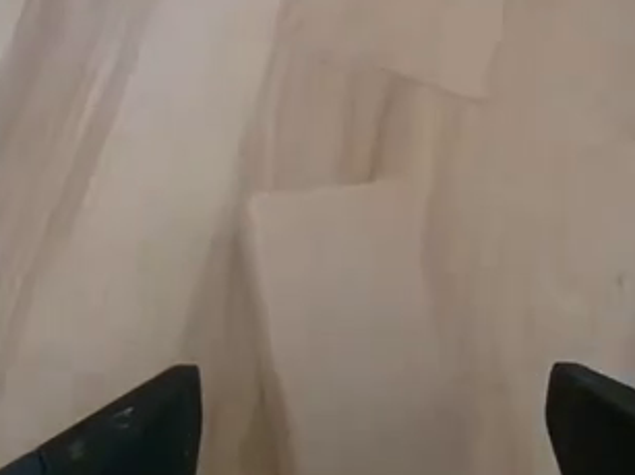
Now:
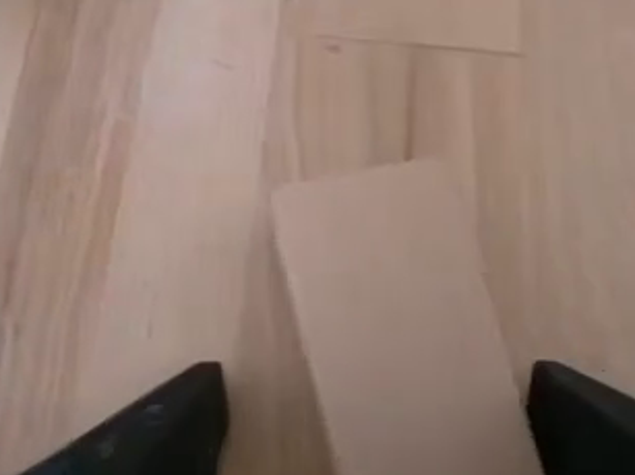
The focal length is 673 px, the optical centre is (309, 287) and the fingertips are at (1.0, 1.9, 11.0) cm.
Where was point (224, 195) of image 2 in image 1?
[199, 180]
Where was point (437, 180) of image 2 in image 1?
[397, 206]
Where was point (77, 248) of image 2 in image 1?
[49, 198]
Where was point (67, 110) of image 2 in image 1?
[60, 62]
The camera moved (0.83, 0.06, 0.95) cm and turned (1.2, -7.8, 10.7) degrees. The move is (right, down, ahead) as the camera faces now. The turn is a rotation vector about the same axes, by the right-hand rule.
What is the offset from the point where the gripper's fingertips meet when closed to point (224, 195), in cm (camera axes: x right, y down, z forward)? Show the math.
Same point in image 1: (199, 180)
Lens distortion: small
With the camera's turn undone = (199, 180) rotated by (-1.2, 7.8, -10.7) degrees = (275, 209)
Shift in x = 275 − 224 = 51 px
Pixels from centre = 275 − 309 = -34 px
Depth = (focal length × move right − pixels from centre × move ahead) ÷ shift = (673 × 0.83 − (-34) × 0.95) ÷ 51 = (558.59 − (-32.3)) ÷ 51 = 590.89 ÷ 51 = 11.6 cm
Right of the camera = (x − centre x) × depth ÷ focal length = (224 − 309) × 11.6 ÷ 673 = -1.5 cm
Down from the camera = (y − centre y) × depth ÷ focal length = (195 − 287) × 11.6 ÷ 673 = -1.6 cm
From the fingertips = (right, down, depth) − fingertips = (-1.5, -1.6, 11.6) − (1.0, 1.9, 11.0) = (-2.5, -3.5, 0.6) cm
Between the fingers? no
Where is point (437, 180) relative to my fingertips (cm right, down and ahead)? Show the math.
Same point in image 1: (397, 206)
Lens distortion: small
With the camera's turn undone = (397, 206) rotated by (-1.2, 7.8, -10.7) degrees = (476, 194)
Shift in x = 476 − 437 = 39 px
Pixels from centre = 476 − 309 = 167 px
Depth = (focal length × move right − pixels from centre × move ahead) ÷ shift = (673 × 0.83 − 167 × 0.95) ÷ 39 = (558.59 − 158.65) ÷ 39 = 399.94 ÷ 39 = 10.3 cm
Right of the camera = (x − centre x) × depth ÷ focal length = (437 − 309) × 10.3 ÷ 673 = 2.0 cm
Down from the camera = (y − centre y) × depth ÷ focal length = (180 − 287) × 10.3 ÷ 673 = -1.6 cm
From the fingertips = (right, down, depth) − fingertips = (2.0, -1.6, 10.3) − (1.0, 1.9, 11.0) = (1.0, -3.5, -0.7) cm
Between the fingers? no
